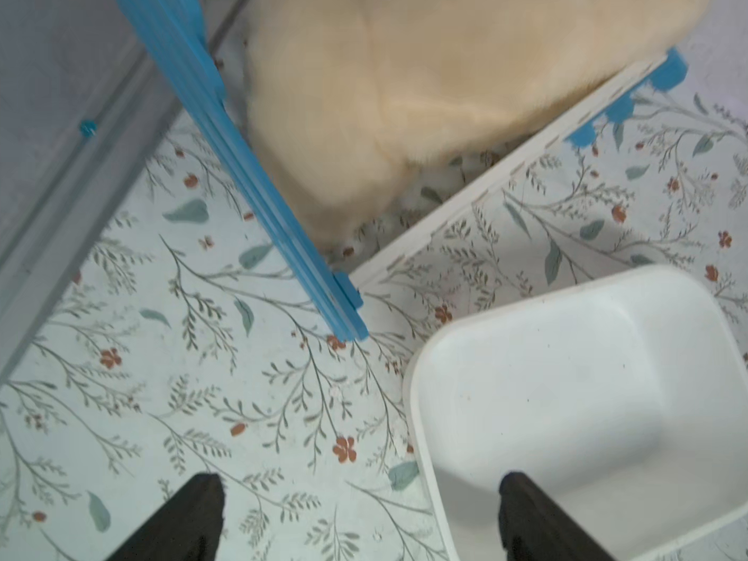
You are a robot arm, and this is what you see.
To center on the box at pixel 598,371, the arm must translate right.
